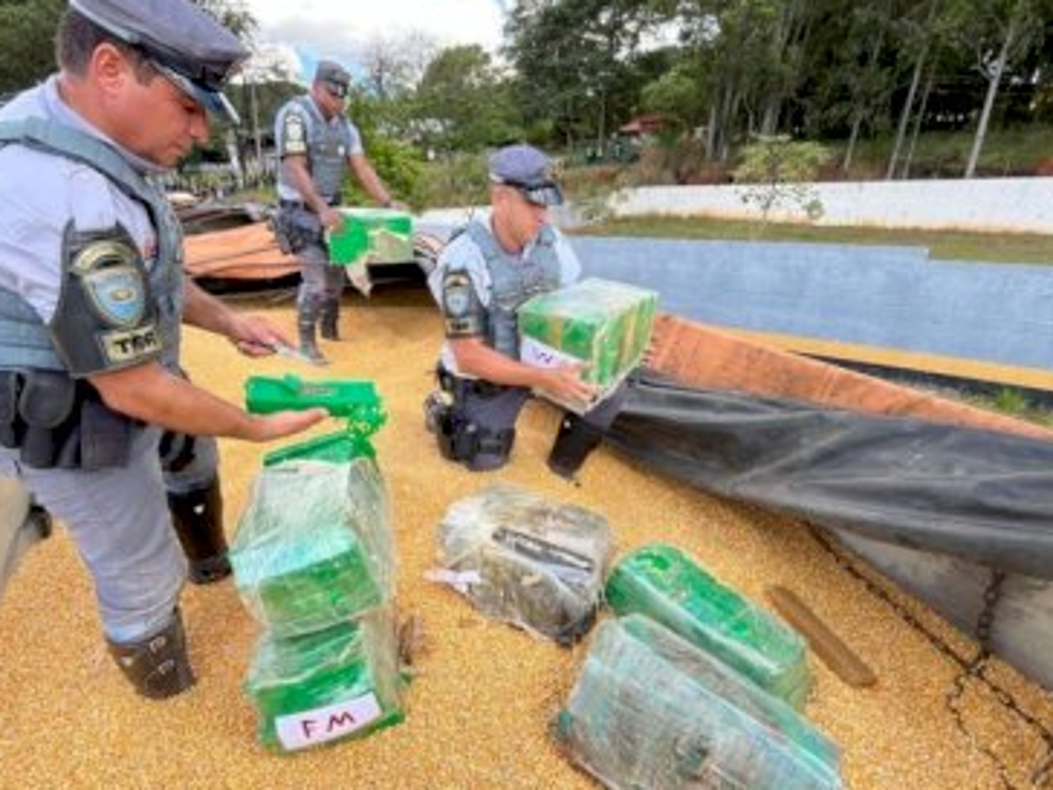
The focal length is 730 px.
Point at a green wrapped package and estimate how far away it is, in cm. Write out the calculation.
Pixel: (713, 620)
Edges: (617, 562), (811, 681)
Size in pixels = sqrt((811 - 617)^2 + (681 - 562)^2) = 228 px
Physical size: about 54.7 cm
Distance = focal length * physical size / size in pixels = 730 * 54.7 / 228 = 175.1 cm
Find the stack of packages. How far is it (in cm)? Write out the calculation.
Pixel: (319, 577)
Edges: (319, 383), (322, 742)
Size in pixels = sqrt((322 - 319)^2 + (742 - 383)^2) = 359 px
Physical size: about 73.9 cm
Distance = focal length * physical size / size in pixels = 730 * 73.9 / 359 = 150.3 cm
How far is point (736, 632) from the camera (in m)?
1.720
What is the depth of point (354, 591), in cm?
145.5
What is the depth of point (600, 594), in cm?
194.3
